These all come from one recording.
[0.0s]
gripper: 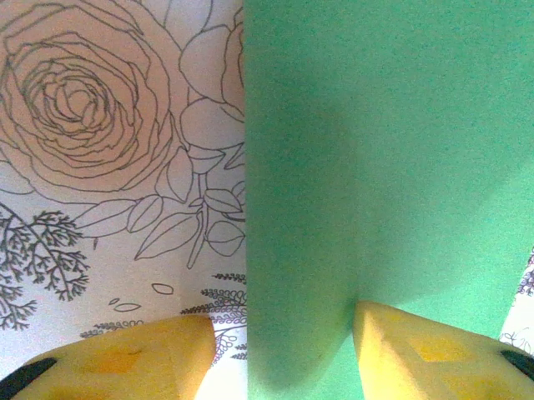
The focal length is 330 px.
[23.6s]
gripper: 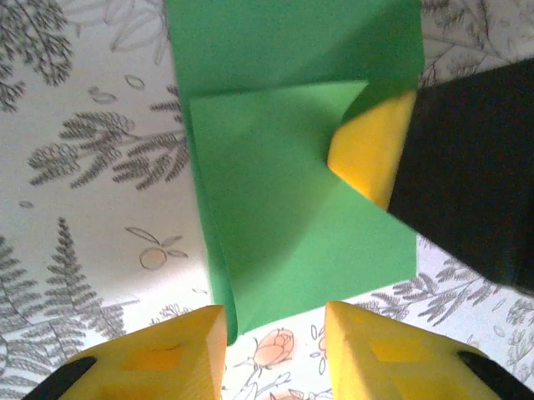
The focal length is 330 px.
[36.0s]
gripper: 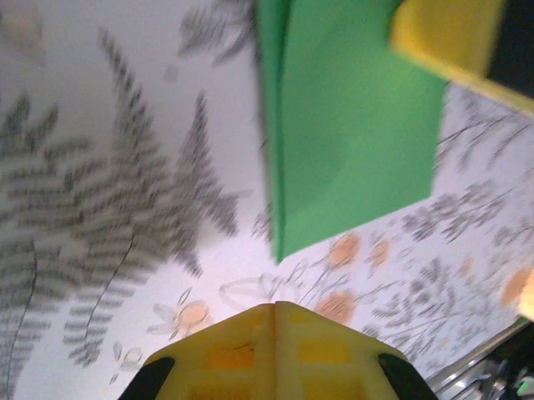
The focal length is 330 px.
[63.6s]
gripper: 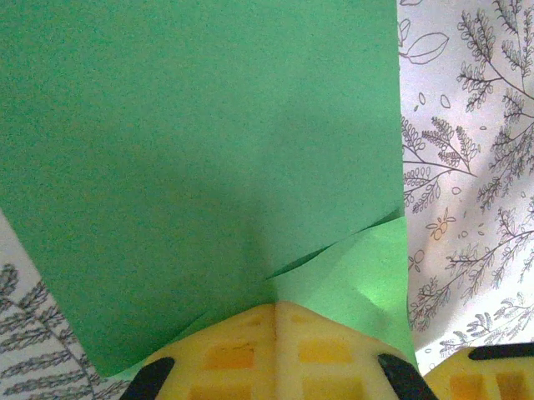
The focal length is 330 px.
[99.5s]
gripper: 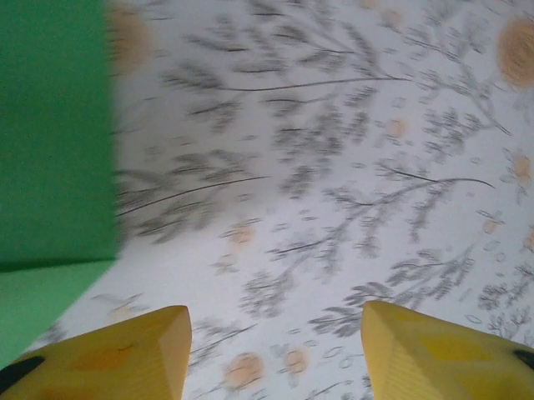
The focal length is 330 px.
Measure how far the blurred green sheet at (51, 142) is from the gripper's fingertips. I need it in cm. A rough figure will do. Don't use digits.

eleven centimetres

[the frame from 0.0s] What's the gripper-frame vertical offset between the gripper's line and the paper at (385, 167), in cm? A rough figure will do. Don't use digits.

up by four centimetres

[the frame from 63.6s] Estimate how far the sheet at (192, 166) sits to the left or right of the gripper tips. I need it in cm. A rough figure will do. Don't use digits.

left by two centimetres

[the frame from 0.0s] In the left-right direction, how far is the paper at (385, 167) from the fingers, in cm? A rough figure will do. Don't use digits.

right by three centimetres

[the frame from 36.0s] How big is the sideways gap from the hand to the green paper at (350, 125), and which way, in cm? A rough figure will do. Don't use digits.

right by three centimetres

